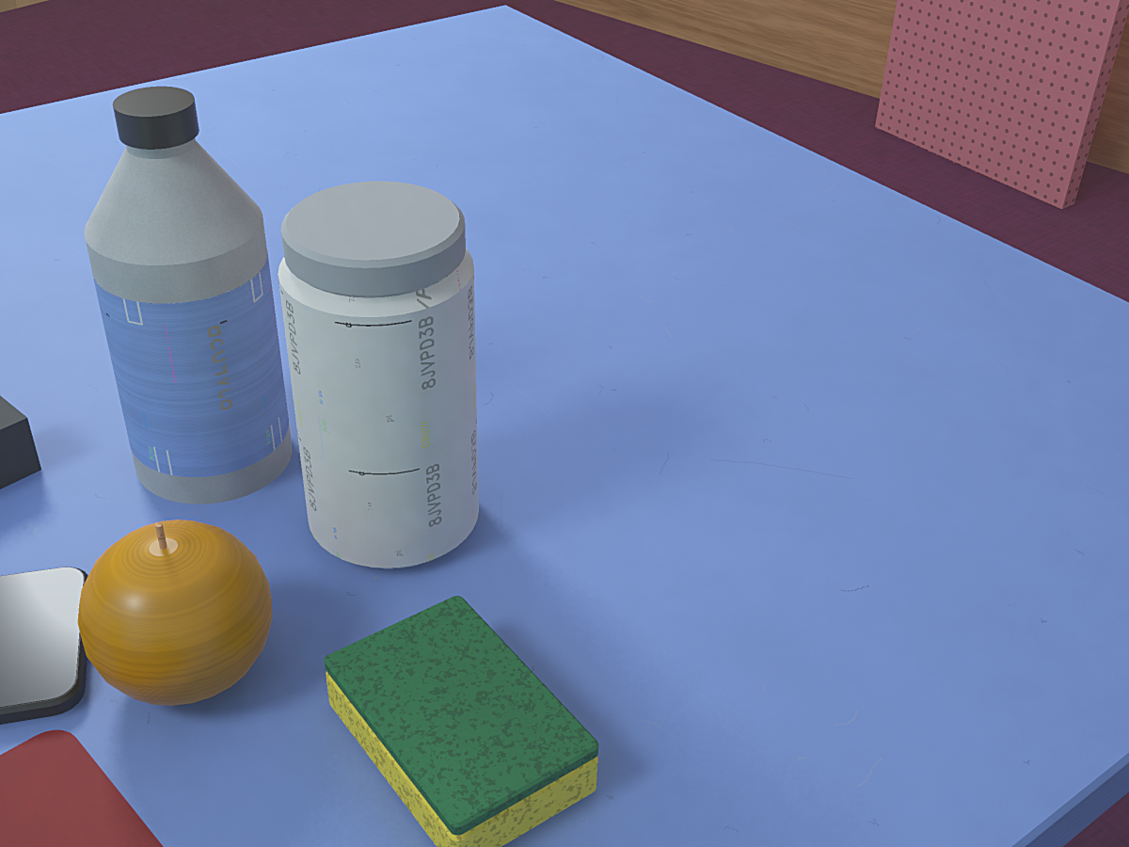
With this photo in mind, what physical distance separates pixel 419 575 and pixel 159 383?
0.430 feet

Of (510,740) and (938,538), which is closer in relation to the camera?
(510,740)

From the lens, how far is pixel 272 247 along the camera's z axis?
0.75 meters

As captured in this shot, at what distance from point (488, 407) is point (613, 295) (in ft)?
0.42

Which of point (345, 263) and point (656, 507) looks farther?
point (656, 507)

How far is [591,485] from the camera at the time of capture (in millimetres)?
577

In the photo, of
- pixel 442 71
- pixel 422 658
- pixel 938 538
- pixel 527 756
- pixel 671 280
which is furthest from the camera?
pixel 442 71

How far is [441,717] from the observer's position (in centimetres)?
43.4

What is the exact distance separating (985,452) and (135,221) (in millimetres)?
389

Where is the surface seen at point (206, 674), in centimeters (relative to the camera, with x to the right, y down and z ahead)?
(-12.3, 8.6, 44.1)

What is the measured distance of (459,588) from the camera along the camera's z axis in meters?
0.52

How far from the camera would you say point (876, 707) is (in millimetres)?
475

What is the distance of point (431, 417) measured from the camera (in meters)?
0.48

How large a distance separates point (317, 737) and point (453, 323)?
0.16m

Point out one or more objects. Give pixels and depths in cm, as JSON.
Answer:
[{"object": "bottle", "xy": [187, 310], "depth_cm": 50.4}, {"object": "sponge", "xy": [461, 727], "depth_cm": 43.1}]

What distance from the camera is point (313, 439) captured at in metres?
0.49

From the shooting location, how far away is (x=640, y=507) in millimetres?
565

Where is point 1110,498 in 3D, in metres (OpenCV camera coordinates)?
(0.245, 0.034, 0.578)
